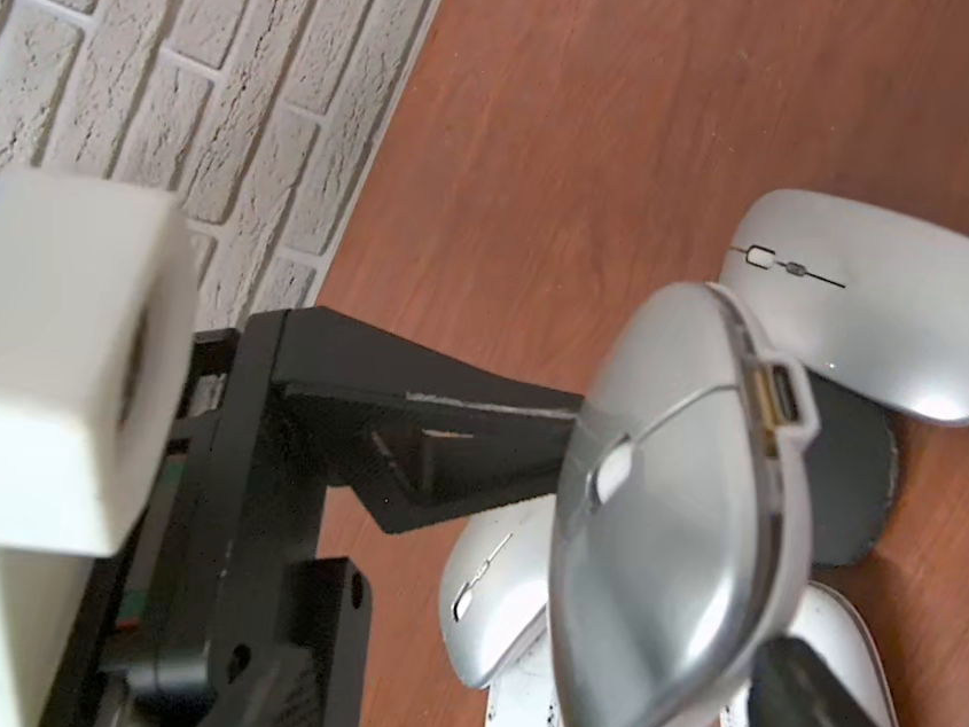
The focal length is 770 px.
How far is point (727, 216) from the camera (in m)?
0.331
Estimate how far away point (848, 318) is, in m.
0.264
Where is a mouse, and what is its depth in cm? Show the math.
Location: (906, 309)
Endpoints: (848, 389), (911, 217)
Span in the image = sqrt((911 - 848)^2 + (389 - 217)^2) = 183 px
True span ≈ 5.8 cm
Depth = focal length * true span / span in the image = 770 * 5.8 / 183 = 24.4 cm
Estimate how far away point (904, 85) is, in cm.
28.5
